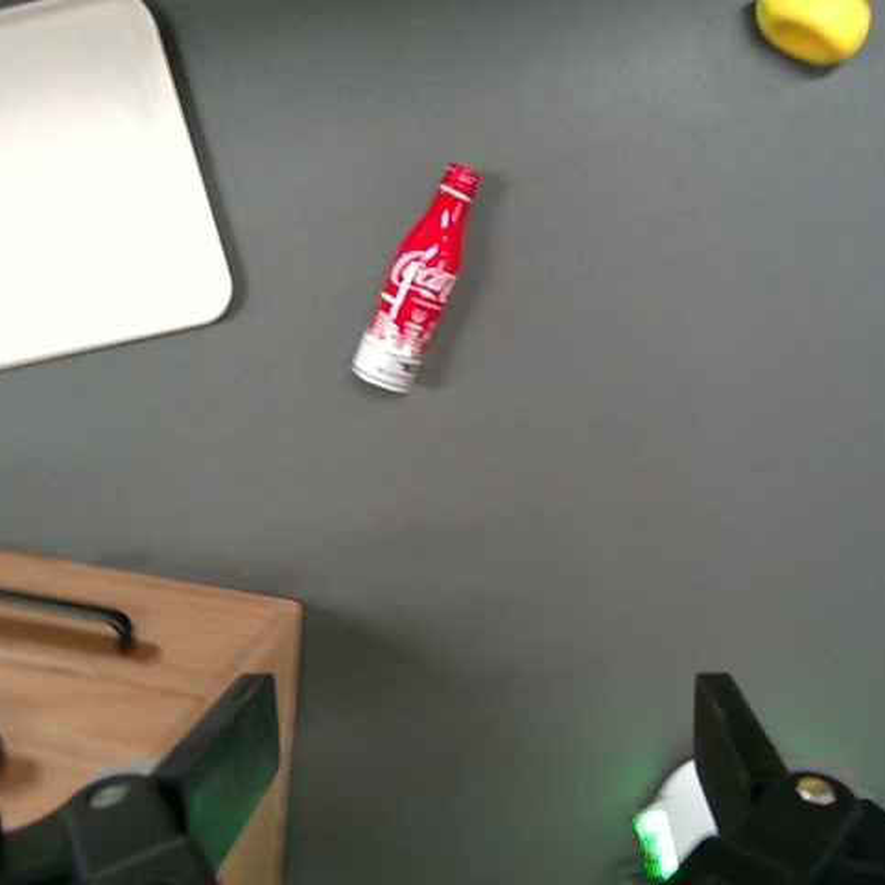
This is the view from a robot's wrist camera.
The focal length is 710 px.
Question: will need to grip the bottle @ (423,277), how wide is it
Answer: 5.1 cm

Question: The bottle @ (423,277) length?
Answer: 18.5 cm

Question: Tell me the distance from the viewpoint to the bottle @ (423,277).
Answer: 56.4 cm

